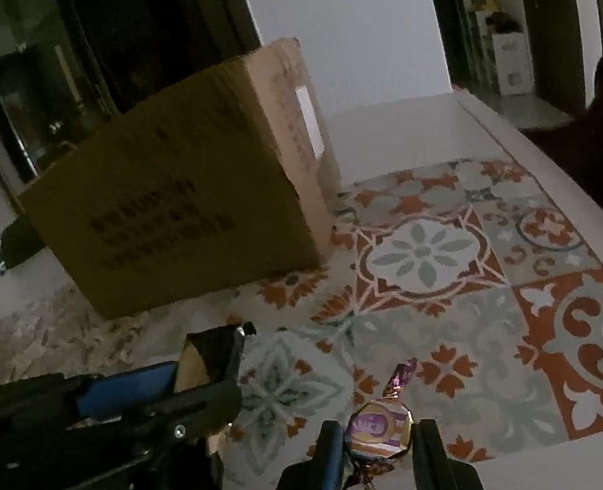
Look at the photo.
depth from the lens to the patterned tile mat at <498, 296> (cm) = 19
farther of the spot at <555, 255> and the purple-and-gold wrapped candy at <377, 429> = spot at <555, 255>
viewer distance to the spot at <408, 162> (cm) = 37
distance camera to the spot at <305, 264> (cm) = 27
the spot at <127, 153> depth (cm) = 23
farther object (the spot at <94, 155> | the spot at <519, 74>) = spot at <519, 74>
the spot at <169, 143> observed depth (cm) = 22
